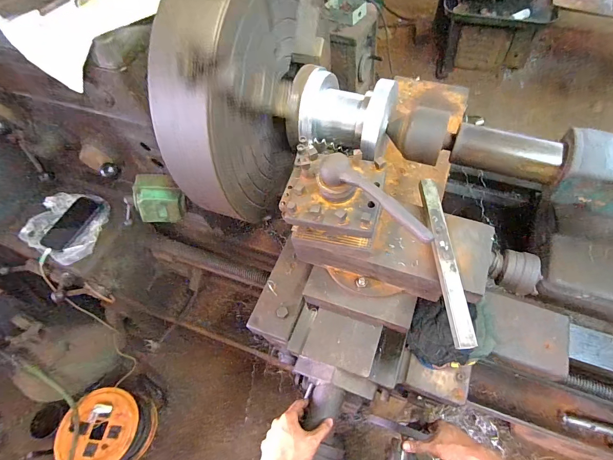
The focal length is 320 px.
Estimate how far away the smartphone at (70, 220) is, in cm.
89.0
